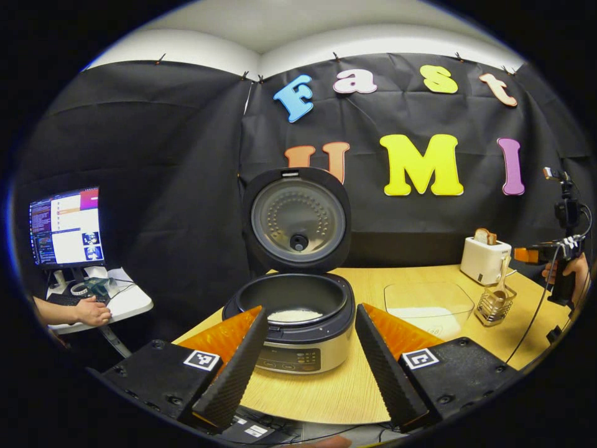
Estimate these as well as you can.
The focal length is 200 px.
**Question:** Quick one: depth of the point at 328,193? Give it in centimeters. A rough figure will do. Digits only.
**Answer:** 34

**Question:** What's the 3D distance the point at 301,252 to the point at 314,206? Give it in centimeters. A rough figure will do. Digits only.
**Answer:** 11

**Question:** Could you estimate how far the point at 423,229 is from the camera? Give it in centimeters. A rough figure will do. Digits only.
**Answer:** 66

